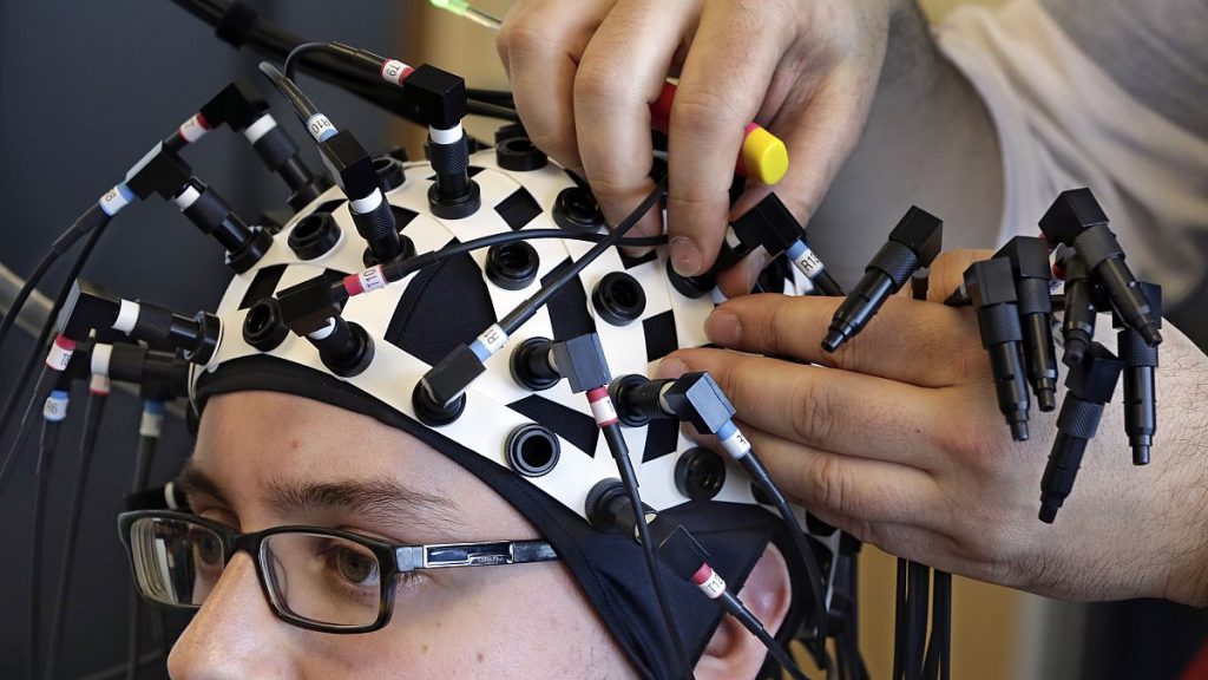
So how far away from us is the surface at (383, 387) in this picture, in cm? -> approximately 55.6 cm
Taking 33 cm as the threshold, is the black eyeglasses at (295, 566) beyond it from the camera? -> yes
Depth check: which is nearer the camera, the black electrode connector at (1140, 378) or the surface at (127, 27)? -> the black electrode connector at (1140, 378)
camera to the surface at (63, 177) distance pls
In cm, please. -> approximately 72.1 cm
The black eyeglasses at (295, 566) from the surface at (383, 387), distance, in cm? -> approximately 7.1 cm
Please tell me the depth of the surface at (162, 89) as seen from the camera. In cm, please. -> approximately 74.1 cm
